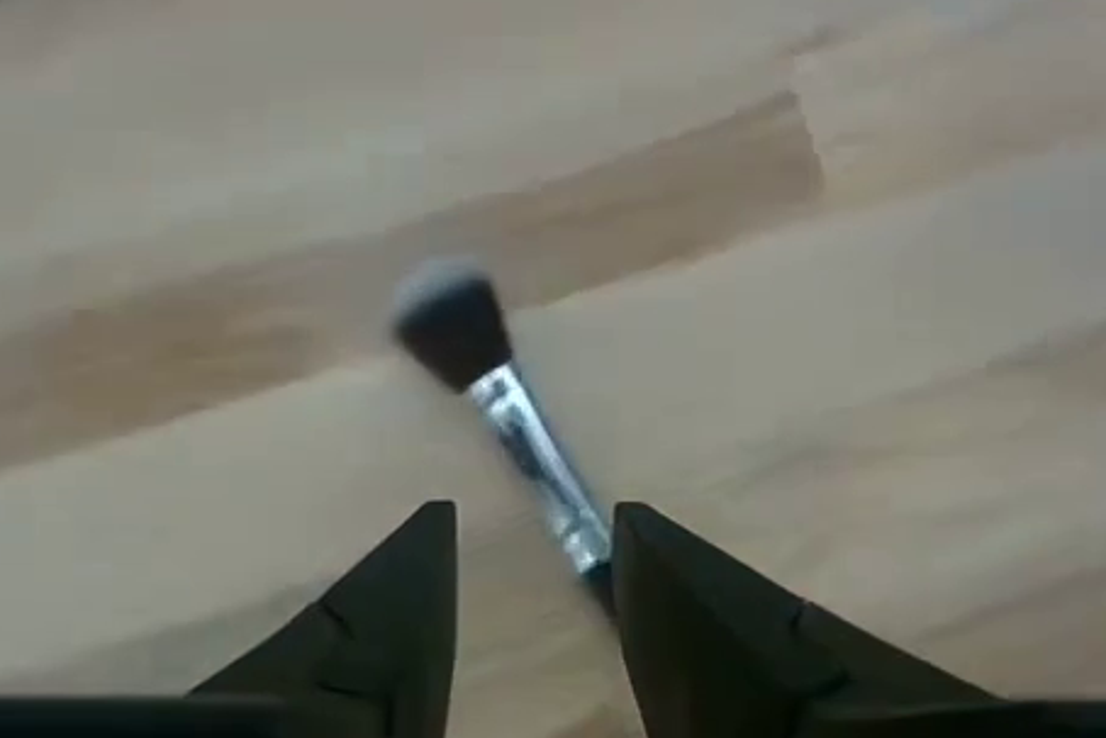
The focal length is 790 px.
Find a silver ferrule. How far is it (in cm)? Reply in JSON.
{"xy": [503, 398], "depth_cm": 17.6}
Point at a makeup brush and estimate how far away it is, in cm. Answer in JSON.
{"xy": [449, 320], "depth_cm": 17.5}
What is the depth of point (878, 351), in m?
0.180
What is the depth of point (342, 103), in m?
0.177
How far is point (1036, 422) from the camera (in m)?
0.181
